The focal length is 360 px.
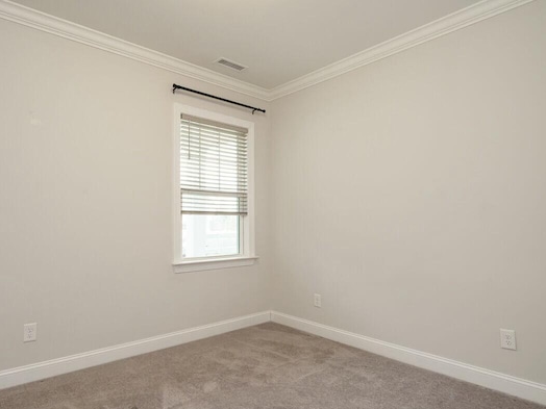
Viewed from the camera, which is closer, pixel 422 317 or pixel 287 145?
pixel 422 317

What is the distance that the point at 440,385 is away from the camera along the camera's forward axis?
103 inches

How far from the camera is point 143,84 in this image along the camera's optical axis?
10.7 ft

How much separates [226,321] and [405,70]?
2931 millimetres

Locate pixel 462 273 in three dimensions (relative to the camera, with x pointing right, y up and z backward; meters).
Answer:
(1.41, -0.52, -2.80)

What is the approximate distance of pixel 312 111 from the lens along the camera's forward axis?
12.9 ft

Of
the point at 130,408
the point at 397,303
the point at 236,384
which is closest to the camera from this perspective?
the point at 130,408

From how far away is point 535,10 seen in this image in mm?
2572

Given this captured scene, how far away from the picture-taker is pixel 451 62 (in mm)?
2923

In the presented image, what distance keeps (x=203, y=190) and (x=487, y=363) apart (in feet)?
9.12

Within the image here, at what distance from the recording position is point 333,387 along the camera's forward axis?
2549 mm

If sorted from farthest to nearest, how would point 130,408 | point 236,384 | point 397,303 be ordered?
point 397,303
point 236,384
point 130,408

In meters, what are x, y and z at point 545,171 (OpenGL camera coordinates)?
(1.76, 0.21, -2.49)

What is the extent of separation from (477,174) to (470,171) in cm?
6

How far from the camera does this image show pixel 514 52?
2.64 metres

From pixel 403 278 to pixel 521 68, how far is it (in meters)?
1.73

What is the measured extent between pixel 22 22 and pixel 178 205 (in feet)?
6.06

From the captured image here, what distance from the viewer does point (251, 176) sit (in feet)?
13.7

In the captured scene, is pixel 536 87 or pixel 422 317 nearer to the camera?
pixel 536 87

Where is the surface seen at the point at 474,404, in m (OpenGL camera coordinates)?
(1.28, -1.27, -2.36)

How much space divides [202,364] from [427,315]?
73.0 inches

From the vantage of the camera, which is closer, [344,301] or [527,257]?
[527,257]

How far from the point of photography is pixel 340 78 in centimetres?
368
